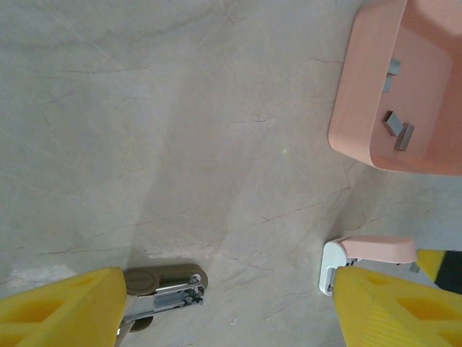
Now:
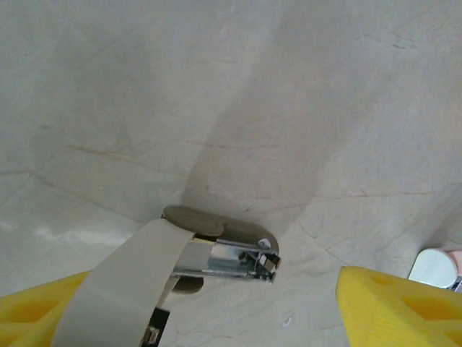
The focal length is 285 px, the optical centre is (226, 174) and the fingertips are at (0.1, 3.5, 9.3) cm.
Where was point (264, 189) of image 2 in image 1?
[187, 239]
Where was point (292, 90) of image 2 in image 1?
[189, 173]
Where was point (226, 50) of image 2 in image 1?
[135, 164]
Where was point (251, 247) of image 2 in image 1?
[183, 286]
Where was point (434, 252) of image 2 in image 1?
[331, 243]
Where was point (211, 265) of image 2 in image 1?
[157, 304]
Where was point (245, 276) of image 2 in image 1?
[183, 305]
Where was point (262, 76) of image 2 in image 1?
[165, 171]
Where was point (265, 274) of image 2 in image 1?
[199, 298]
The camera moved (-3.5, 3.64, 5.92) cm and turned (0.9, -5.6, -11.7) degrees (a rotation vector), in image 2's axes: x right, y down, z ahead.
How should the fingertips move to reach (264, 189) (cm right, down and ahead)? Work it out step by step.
In image 1: (187, 239)
Lens distortion: small
With the camera's turn undone = (187, 239) rotated by (-0.9, 5.6, 11.7) degrees = (202, 237)
Parallax in x = 202 - 264 = -62 px
Pixels from centre = 202 - 226 = -24 px
Depth = (focal length * move right - pixels from centre * move ahead) / parallax = (285 * (-3.5) - (-24) * 5.92) / (-62) = (-997.5 - (-142.08)) / (-62) = -855.42 / (-62) = 13.8 cm
Right of the camera = (x - centre x) * depth / focal length = (264 - 226) * 13.8 / 285 = 1.8 cm
Down from the camera = (y - centre y) * depth / focal length = (189 - 174) * 13.8 / 285 = 0.7 cm
Offset = (right, down, depth) - fingertips = (1.8, 0.7, 13.8) - (0.1, 3.5, 9.3) = (1.7, -2.8, 4.5) cm
Is that point where the fingertips would close? no
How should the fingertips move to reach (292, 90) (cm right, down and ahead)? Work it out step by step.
In image 1: (189, 173)
Lens distortion: small
With the camera's turn undone = (189, 173) rotated by (-0.9, 5.6, 11.7) degrees = (217, 173)
Parallax in y = 173 - 90 = 83 px
Pixels from centre = 173 - 174 = -1 px
Depth = (focal length * move down - pixels from centre * move ahead) / parallax = (285 * 3.64 - (-1) * 5.92) / 83 = (1037.4 - (-5.92)) / 83 = 1043.32 / 83 = 12.6 cm
Right of the camera = (x - centre x) * depth / focal length = (292 - 226) * 12.6 / 285 = 2.9 cm
Down from the camera = (y - centre y) * depth / focal length = (90 - 174) * 12.6 / 285 = -3.7 cm
Offset = (right, down, depth) - fingertips = (2.9, -3.7, 12.6) - (0.1, 3.5, 9.3) = (2.8, -7.2, 3.3) cm
Is that point where the fingertips would close? no
